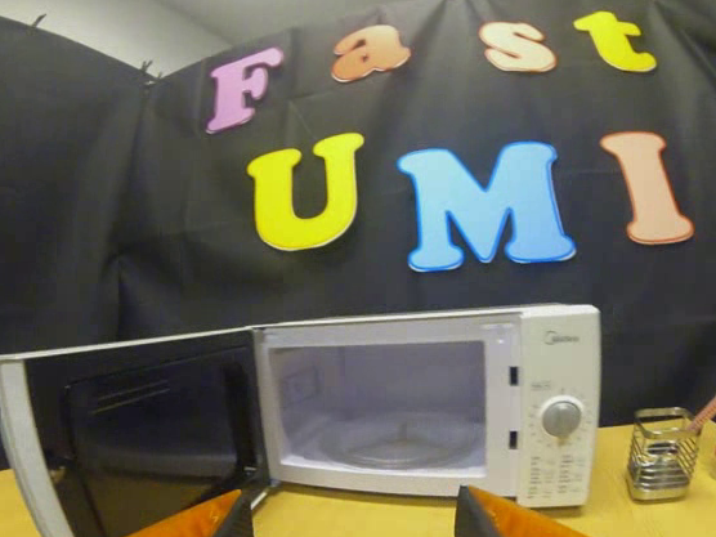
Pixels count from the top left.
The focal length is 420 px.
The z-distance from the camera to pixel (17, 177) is 82.5 centimeters.
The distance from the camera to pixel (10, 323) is 76.0 centimeters.
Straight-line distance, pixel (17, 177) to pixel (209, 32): 195.4 centimeters.
